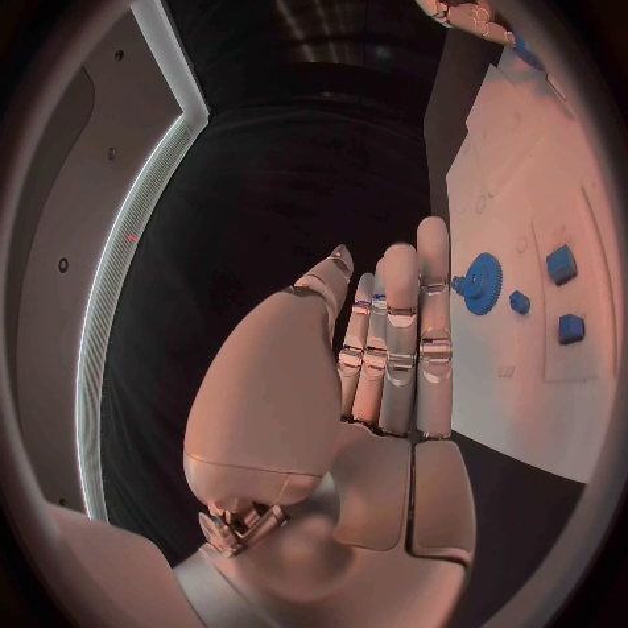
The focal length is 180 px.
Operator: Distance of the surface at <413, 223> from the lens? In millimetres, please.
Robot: roughly 653 mm
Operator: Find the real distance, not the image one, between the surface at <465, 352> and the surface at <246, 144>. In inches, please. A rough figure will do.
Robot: roughly 53 in
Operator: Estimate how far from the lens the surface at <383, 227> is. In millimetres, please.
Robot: roughly 668 mm
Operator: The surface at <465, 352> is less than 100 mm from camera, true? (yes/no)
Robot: no
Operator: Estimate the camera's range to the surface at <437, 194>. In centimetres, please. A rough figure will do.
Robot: roughly 32 cm
